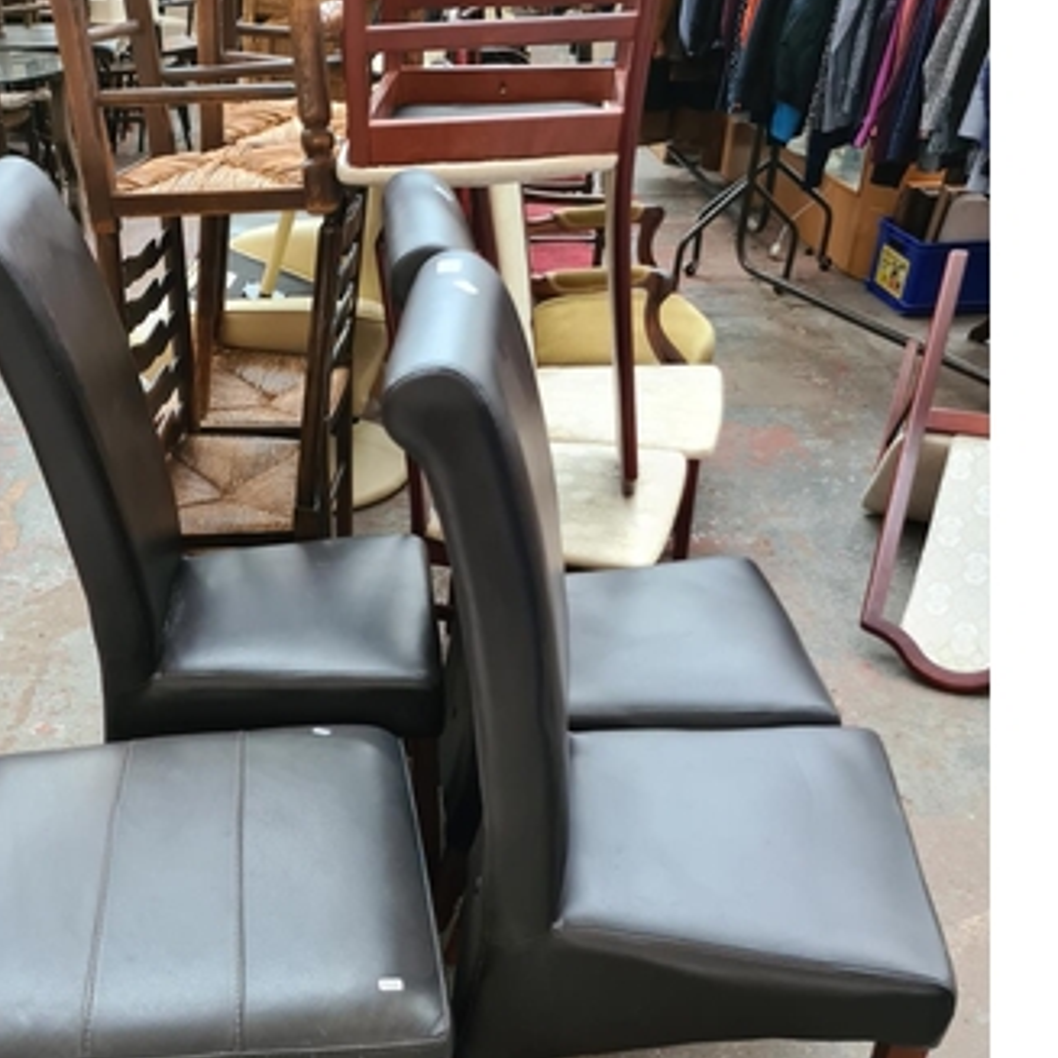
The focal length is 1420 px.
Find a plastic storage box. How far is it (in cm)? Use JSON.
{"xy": [923, 273], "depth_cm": 338.7}
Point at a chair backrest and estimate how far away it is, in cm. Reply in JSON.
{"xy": [493, 567], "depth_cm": 115.7}
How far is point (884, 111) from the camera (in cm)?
296.6
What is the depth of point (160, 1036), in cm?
129.9
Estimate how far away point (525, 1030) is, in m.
1.39
